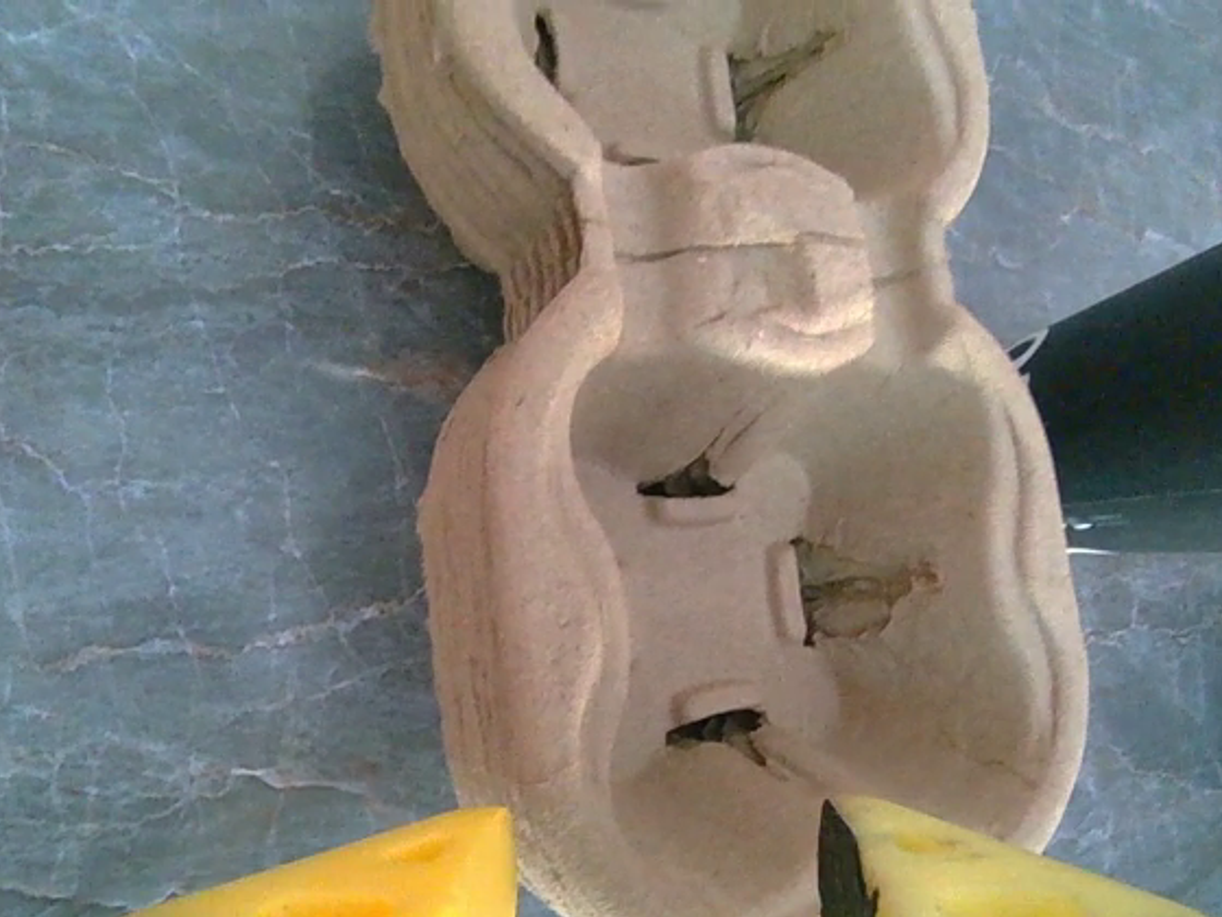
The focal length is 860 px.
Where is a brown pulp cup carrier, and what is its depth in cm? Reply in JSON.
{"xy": [747, 573], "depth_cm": 16.9}
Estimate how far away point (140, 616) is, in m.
0.150
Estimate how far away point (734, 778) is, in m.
0.145
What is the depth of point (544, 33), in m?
0.163
